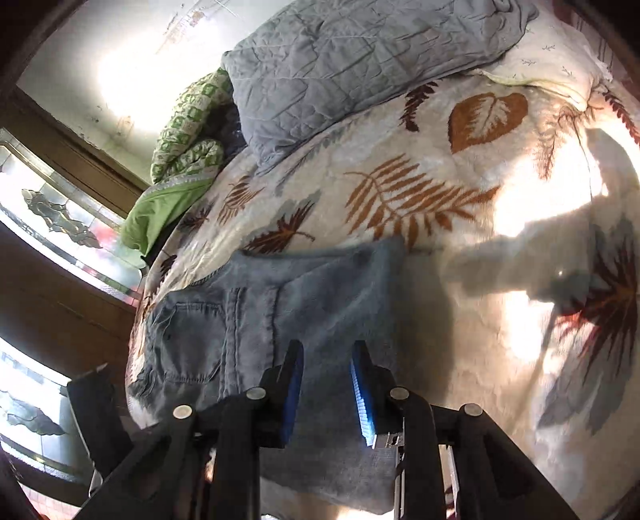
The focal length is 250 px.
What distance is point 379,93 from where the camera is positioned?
0.307 m

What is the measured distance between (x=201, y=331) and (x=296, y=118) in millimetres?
378

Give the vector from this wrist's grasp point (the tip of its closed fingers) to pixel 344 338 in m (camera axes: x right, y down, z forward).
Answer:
(0.013, 0.004, 0.042)

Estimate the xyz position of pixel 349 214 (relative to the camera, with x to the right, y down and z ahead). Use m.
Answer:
(0.027, -0.072, 0.256)

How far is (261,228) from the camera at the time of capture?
0.352 m

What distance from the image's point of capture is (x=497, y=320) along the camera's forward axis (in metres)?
0.127

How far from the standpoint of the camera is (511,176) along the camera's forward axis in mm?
159

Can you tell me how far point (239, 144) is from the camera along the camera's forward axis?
583 mm

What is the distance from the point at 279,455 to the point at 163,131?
81.8 cm

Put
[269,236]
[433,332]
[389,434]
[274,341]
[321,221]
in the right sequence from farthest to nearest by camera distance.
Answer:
[269,236]
[321,221]
[274,341]
[433,332]
[389,434]

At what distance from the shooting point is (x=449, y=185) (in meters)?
0.196

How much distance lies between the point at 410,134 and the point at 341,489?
366 mm

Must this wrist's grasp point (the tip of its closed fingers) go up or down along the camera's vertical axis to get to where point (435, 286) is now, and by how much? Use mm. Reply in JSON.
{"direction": "up", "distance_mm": 33}

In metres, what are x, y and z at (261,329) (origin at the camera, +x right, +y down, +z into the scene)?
(-0.058, 0.043, 0.216)

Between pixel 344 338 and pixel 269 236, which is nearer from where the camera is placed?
pixel 344 338

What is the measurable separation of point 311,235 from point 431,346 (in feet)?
0.593

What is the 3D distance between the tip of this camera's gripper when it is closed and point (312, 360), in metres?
0.055

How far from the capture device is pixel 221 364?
24.6 centimetres

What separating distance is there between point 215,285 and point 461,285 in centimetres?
28.8

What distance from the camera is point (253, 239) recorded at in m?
0.352

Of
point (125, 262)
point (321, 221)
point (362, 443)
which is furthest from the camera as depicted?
point (125, 262)

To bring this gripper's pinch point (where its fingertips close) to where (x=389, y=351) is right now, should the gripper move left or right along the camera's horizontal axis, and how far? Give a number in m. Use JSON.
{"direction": "right", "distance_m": 0.039}

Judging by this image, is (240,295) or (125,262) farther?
(125,262)

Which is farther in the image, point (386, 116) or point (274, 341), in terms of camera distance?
point (386, 116)

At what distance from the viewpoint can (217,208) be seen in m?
0.525

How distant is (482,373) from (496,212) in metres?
0.125

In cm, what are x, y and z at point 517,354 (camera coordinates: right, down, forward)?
(11.6, 4.3, 10.9)
